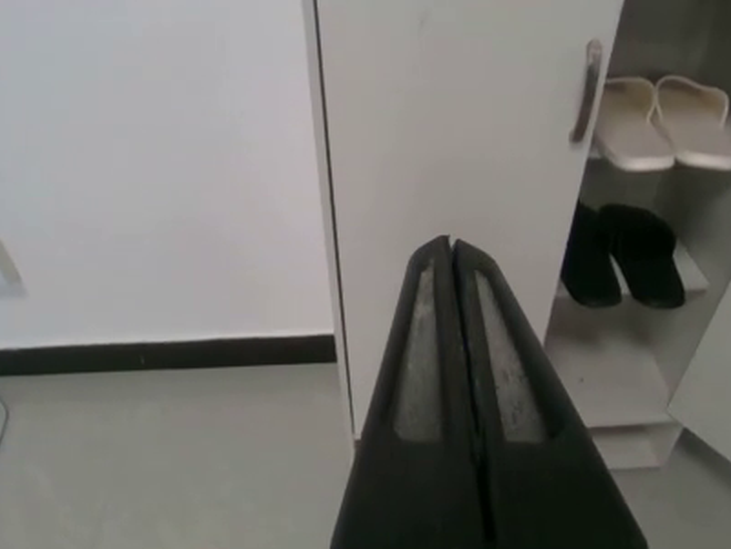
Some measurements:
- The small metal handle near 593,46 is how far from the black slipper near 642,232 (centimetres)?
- ~37.6 cm
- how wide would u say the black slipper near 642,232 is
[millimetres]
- ~78 mm
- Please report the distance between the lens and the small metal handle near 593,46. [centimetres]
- ~45.3 cm
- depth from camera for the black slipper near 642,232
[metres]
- ~0.771 m
